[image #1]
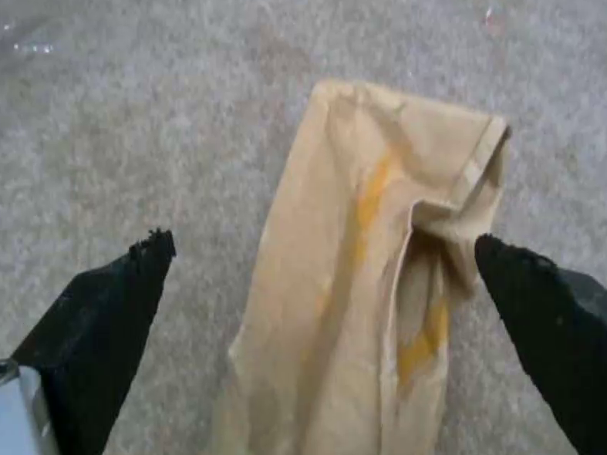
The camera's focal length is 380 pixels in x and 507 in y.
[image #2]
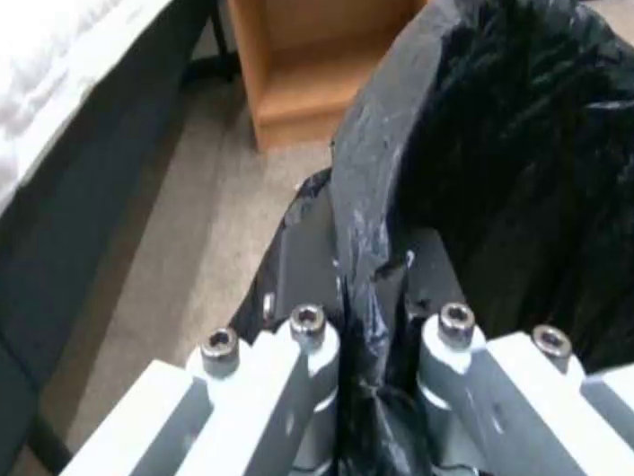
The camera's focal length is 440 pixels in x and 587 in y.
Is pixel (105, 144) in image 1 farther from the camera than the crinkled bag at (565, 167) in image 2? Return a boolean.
True

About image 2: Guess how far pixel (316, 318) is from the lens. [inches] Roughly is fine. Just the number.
4

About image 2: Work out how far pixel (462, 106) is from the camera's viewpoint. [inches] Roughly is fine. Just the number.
6

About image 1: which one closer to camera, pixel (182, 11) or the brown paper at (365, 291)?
brown paper at (365, 291)

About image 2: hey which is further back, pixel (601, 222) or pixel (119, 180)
pixel (119, 180)

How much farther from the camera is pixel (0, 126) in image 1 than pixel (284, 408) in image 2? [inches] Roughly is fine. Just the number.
6

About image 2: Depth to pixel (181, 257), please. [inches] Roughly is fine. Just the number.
32

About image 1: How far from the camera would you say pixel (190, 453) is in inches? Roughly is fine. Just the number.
6

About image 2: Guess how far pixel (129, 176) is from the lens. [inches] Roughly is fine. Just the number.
25

